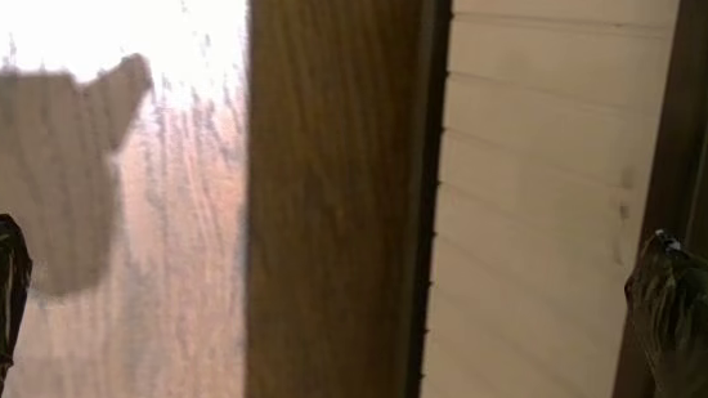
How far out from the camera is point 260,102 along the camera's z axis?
419mm

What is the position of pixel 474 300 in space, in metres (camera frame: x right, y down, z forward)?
(0.043, 0.037, 0.303)

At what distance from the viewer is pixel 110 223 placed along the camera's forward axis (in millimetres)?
405

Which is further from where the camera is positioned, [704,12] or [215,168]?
[215,168]

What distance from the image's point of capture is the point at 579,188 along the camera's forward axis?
23.8 centimetres

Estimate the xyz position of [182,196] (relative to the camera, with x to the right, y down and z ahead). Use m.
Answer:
(-0.088, -0.001, 0.416)

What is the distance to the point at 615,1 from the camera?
0.734 feet

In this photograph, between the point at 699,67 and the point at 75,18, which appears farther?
the point at 75,18

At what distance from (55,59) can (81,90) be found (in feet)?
0.06

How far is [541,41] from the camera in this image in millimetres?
258

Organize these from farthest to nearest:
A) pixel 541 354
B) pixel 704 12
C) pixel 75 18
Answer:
1. pixel 75 18
2. pixel 541 354
3. pixel 704 12

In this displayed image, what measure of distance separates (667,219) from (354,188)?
0.859ft

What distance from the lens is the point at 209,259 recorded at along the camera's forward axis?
428 millimetres

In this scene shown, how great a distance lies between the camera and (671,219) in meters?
0.19

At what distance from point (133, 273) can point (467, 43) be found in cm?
21.0

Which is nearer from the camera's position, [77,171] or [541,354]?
[541,354]

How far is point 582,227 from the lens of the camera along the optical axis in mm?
237

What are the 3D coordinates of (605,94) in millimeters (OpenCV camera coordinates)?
(64, -26, 227)

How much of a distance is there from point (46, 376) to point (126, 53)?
0.560 ft

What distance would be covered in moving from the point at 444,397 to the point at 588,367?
0.337 feet

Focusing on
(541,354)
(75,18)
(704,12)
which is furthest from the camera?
(75,18)

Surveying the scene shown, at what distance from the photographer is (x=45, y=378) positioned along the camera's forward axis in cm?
41.0
